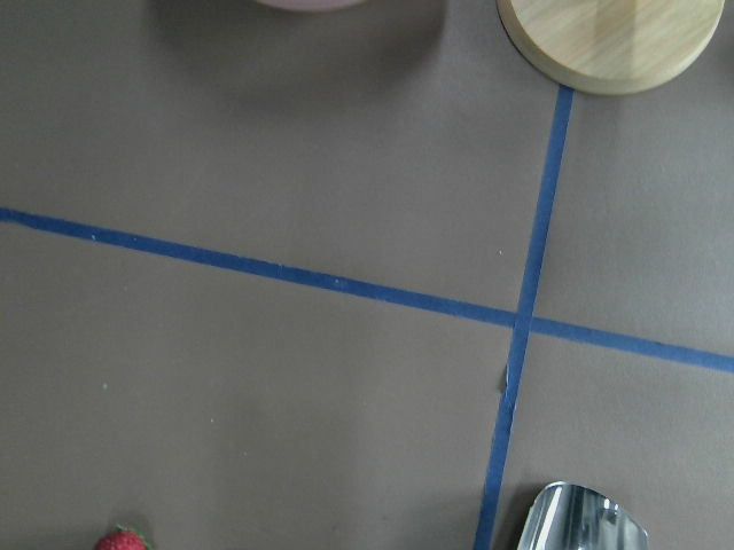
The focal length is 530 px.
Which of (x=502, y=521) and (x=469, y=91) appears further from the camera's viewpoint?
(x=469, y=91)

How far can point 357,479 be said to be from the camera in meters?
0.337

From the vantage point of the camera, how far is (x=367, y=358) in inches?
13.47

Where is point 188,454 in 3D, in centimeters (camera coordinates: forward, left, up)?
(34.0, 11.5, -11.6)

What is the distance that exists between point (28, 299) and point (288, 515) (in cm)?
22.1

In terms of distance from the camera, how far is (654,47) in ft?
1.124

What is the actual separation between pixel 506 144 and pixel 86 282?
0.291m

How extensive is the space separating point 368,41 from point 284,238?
0.475 ft

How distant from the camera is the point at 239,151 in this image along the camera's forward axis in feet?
1.161

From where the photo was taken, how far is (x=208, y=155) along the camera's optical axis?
35.4 centimetres

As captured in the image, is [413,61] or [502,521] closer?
[502,521]

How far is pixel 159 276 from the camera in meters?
0.349

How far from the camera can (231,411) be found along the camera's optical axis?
341mm

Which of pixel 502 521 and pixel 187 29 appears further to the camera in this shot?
pixel 187 29

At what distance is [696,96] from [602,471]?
253 mm

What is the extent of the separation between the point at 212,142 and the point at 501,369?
0.242 m

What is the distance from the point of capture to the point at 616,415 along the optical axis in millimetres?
336

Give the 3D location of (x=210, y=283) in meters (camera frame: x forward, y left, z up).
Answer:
(0.348, 0.104, -0.007)

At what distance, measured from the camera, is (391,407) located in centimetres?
33.9

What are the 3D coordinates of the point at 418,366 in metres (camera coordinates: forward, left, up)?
(0.341, -0.032, -0.060)

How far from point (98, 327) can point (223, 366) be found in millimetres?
87
